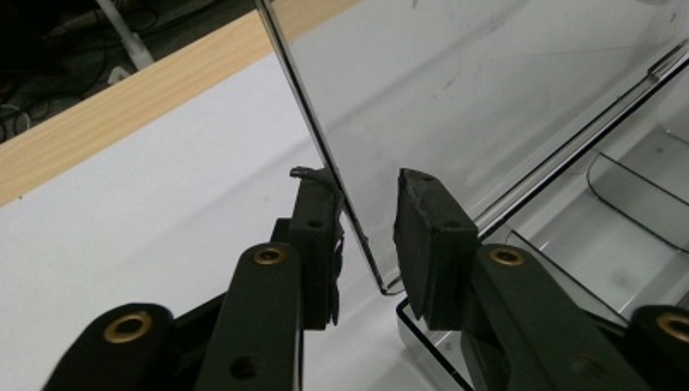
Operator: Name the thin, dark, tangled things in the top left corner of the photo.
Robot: Cables
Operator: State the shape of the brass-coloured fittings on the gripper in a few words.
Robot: Round, ring-shaped
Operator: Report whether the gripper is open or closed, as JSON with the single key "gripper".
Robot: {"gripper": "open"}
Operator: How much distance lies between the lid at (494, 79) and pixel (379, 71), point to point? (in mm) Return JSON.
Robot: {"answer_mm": 44}
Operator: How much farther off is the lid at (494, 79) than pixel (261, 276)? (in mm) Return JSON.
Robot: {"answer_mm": 43}
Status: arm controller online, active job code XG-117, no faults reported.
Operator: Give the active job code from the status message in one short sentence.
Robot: The active job code is XG-117.
